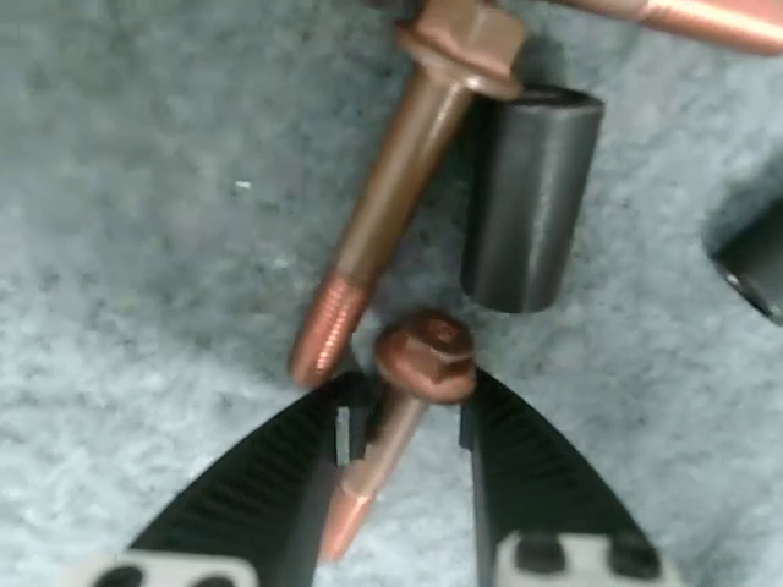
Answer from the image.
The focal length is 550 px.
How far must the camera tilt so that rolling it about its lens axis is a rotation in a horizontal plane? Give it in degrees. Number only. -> 32
